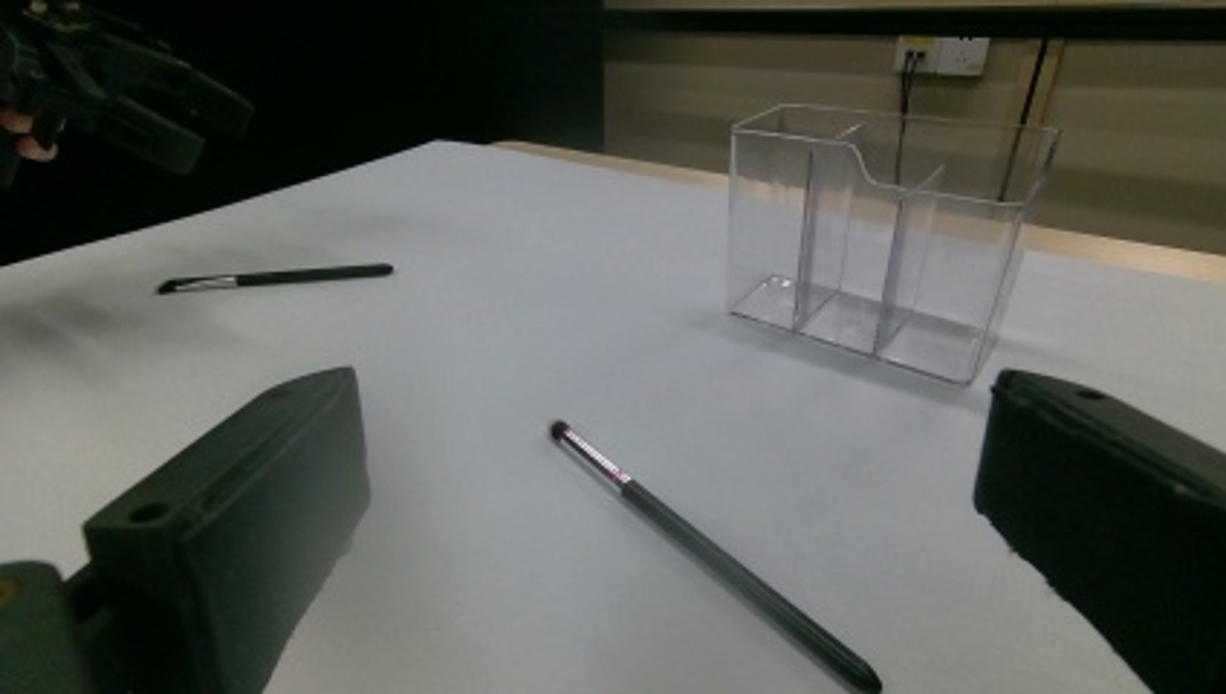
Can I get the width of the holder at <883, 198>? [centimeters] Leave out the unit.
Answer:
12.7
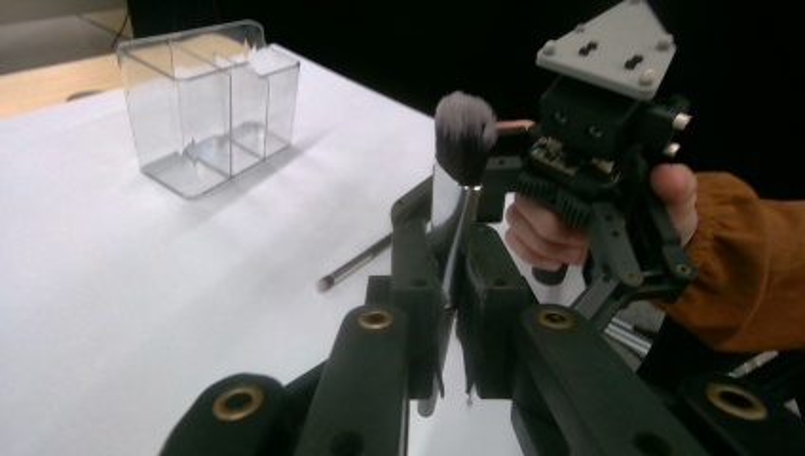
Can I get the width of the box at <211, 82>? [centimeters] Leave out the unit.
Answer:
13.0
